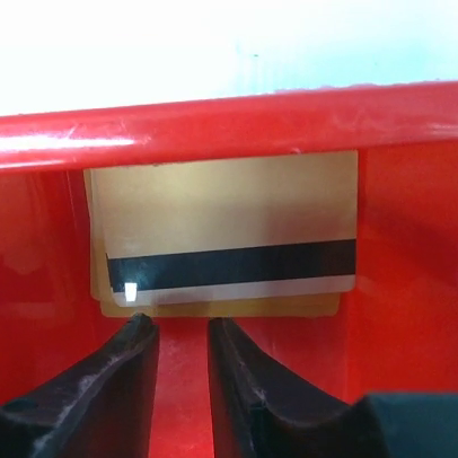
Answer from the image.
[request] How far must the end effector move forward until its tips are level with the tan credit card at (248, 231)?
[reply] ~2.5 cm
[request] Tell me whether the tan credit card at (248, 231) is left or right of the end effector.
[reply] right
